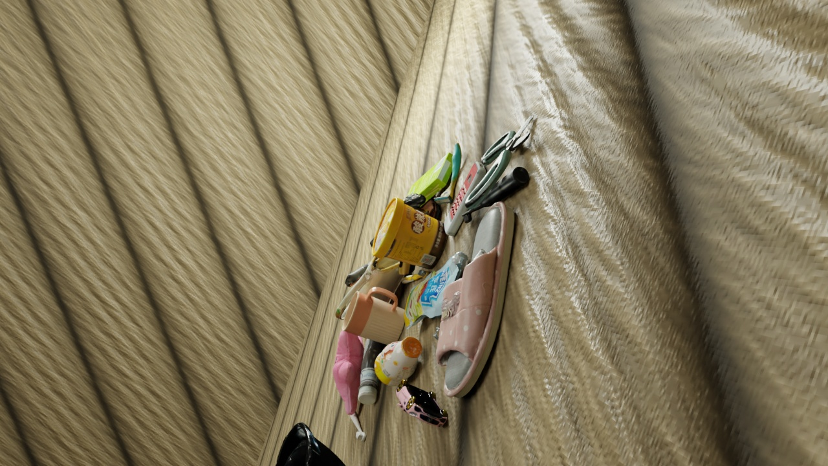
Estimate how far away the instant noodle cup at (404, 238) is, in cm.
112.2
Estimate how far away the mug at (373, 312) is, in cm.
117.8
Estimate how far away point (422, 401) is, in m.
0.791
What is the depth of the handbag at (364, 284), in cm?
128.1
